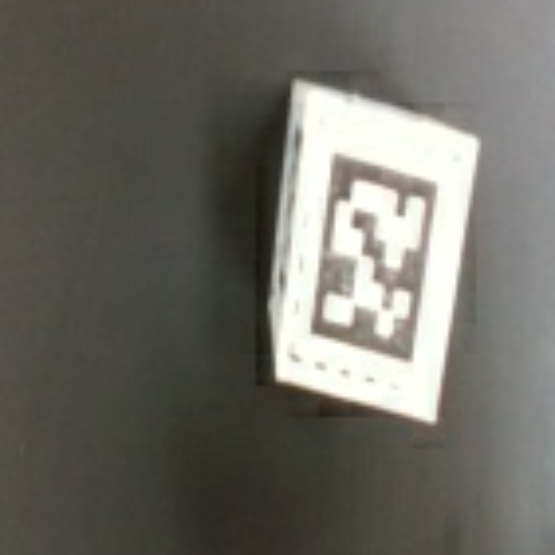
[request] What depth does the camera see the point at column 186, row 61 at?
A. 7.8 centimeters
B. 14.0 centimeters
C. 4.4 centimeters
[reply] B. 14.0 centimeters
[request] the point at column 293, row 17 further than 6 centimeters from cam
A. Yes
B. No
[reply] A. Yes
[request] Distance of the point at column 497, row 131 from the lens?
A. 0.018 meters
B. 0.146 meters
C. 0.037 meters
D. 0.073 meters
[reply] B. 0.146 meters
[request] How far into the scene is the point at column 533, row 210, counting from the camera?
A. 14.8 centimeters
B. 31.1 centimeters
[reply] A. 14.8 centimeters
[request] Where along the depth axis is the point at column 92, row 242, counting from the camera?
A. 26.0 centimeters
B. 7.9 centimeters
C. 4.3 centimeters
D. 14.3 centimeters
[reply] D. 14.3 centimeters
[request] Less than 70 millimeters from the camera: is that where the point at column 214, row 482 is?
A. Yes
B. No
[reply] B. No
